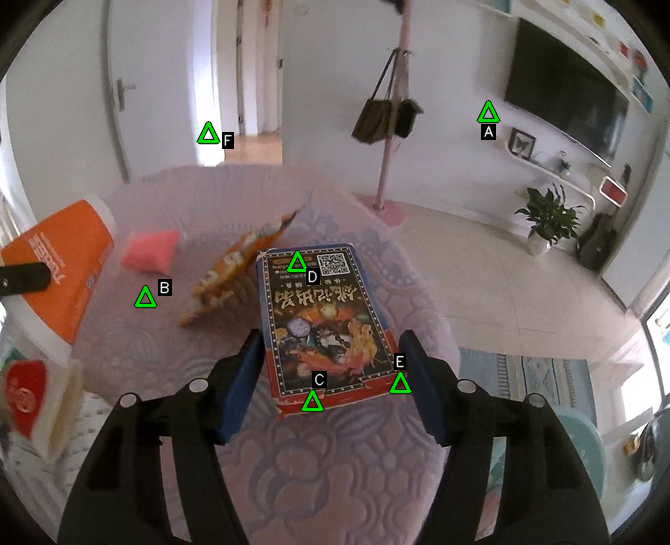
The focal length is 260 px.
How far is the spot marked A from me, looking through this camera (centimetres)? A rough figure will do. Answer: I'd estimate 110 cm.
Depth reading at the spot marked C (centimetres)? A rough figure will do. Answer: Around 9 cm.
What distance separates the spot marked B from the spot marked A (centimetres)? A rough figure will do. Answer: About 171 cm apart.
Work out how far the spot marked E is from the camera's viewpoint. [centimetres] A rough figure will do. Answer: Maybe 10 cm.
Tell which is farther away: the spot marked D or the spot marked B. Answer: The spot marked B, by depth.
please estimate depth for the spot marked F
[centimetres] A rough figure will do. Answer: Its depth is about 173 cm.
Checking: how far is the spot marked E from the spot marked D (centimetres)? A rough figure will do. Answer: I get 8 cm.
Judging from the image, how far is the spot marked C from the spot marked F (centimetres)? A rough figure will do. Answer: Roughly 229 cm in a straight line.
